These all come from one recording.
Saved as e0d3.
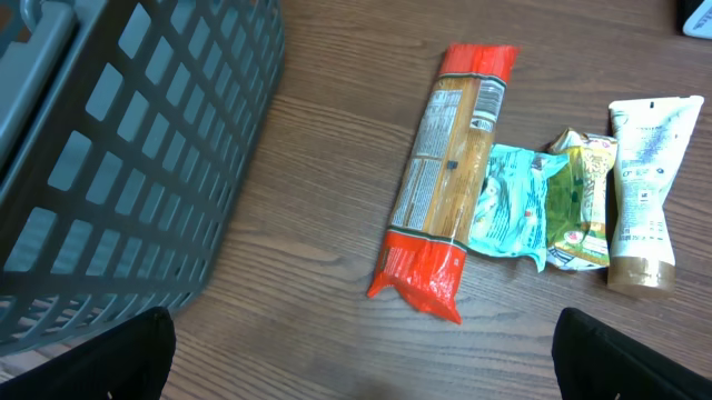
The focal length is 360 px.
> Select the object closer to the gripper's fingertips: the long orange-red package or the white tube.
The long orange-red package.
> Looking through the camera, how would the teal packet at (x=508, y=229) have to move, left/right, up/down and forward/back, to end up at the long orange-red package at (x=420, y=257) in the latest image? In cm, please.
Left by 8.5 cm, down by 2.4 cm and back by 1.6 cm.
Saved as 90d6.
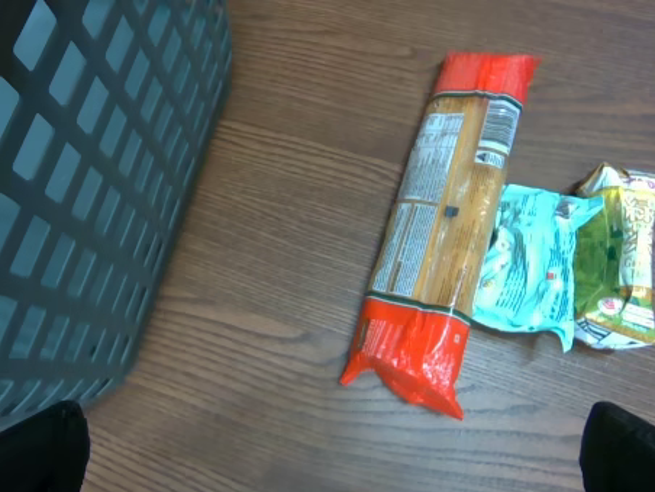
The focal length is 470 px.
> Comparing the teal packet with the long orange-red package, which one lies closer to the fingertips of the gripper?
The long orange-red package.
